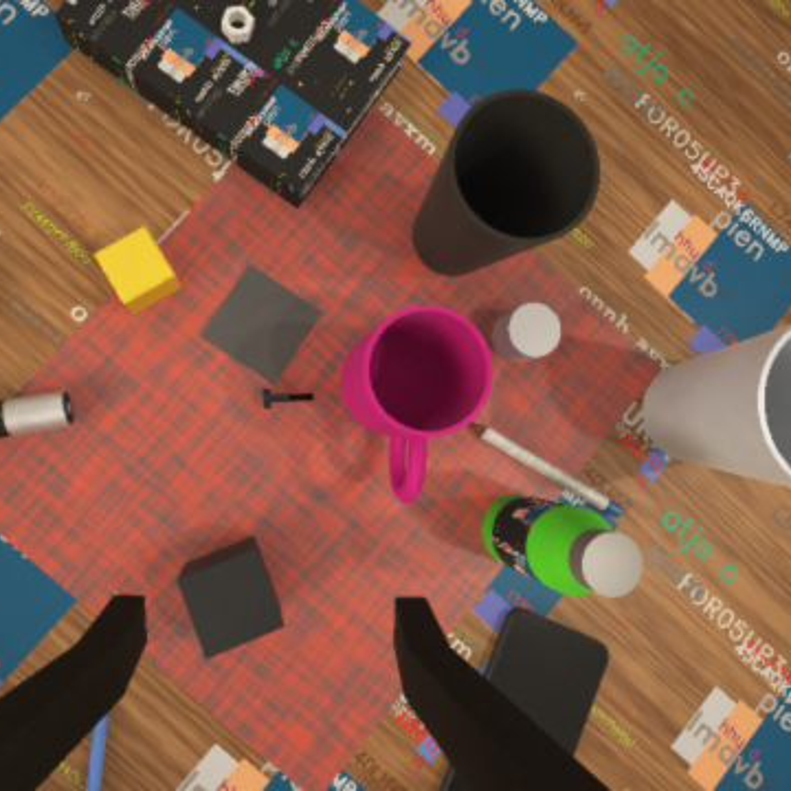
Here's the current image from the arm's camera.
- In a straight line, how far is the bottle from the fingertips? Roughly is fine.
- 8 inches.
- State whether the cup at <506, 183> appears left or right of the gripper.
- Right.
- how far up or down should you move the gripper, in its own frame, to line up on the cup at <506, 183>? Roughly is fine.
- Up: 5 inches.
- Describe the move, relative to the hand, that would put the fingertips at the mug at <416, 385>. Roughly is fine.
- Right: 3 inches; up: 0 inches; forward: 10 inches.
